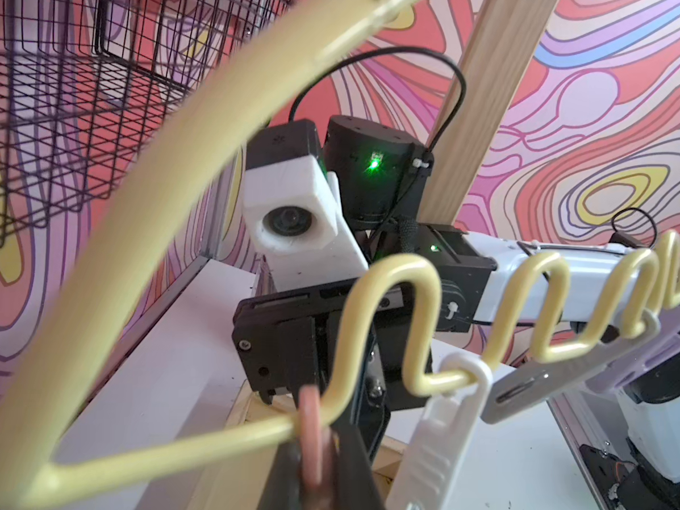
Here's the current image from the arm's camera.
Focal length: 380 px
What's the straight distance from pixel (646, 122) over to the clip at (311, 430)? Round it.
~0.80 metres
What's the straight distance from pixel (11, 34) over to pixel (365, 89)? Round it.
~0.52 metres
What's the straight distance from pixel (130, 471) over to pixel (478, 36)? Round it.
~0.31 metres
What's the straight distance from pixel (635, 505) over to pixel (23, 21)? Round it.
~0.85 metres
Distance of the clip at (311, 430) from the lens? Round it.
~0.08 metres
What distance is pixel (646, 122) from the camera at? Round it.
~0.65 metres
